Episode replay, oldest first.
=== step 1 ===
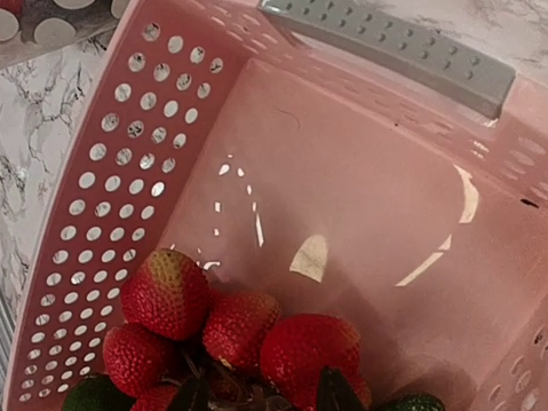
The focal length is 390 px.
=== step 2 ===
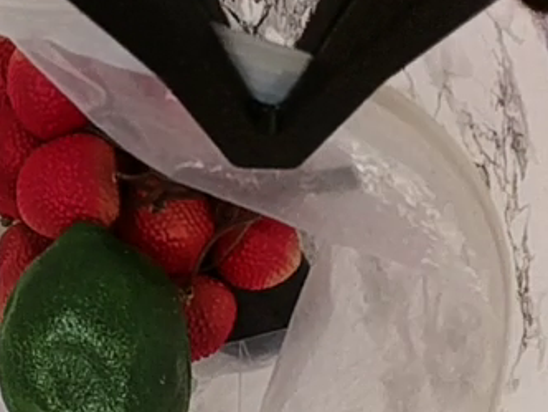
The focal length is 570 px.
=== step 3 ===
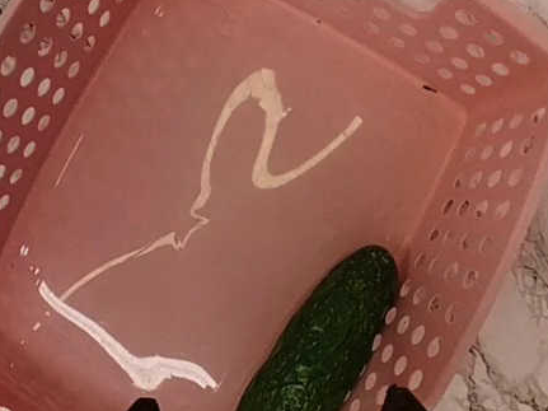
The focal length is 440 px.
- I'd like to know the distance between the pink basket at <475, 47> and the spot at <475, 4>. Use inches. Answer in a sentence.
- The distance from the pink basket at <475, 47> to the spot at <475, 4> is 1.1 in.
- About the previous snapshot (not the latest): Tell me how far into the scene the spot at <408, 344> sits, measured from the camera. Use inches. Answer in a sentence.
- From the lens, the spot at <408, 344> is about 15.3 in away.
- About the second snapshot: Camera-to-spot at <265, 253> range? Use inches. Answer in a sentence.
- The spot at <265, 253> lies at roughly 8.7 in from the camera.
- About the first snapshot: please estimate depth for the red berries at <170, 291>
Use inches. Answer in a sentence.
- The red berries at <170, 291> have a depth from the camera of 6.1 in.
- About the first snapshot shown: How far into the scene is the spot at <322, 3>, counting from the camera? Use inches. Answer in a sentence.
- In camera coordinates, the spot at <322, 3> has a depth of 4.1 in.
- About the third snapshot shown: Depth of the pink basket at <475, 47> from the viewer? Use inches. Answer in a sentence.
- The pink basket at <475, 47> appears at a camera distance of 6.7 in.
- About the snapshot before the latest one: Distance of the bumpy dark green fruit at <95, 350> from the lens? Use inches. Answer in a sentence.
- The range from the camera to the bumpy dark green fruit at <95, 350> is 6.0 in.
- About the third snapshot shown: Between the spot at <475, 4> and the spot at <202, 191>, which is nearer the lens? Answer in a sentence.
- The spot at <202, 191> and the spot at <475, 4> differ in depth, and the closer of them is the spot at <475, 4>.
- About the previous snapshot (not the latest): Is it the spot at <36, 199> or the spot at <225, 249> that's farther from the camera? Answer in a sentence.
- Between the spot at <36, 199> and the spot at <225, 249>, the greater distance from the camera belongs to the spot at <225, 249>.
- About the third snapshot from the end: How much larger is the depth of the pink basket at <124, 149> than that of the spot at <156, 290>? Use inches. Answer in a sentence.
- The offset in depth of the pink basket at <124, 149> relative to the spot at <156, 290> is 1.0 in.
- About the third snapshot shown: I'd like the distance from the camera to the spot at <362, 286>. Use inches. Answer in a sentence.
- Looking through the camera, the spot at <362, 286> is about 7.5 in away.
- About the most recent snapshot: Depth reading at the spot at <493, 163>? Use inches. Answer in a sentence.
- The range from the camera to the spot at <493, 163> is 7.0 in.
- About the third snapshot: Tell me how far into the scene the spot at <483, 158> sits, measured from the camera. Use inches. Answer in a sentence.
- The estimated depth of the spot at <483, 158> from the camera is 7.5 in.
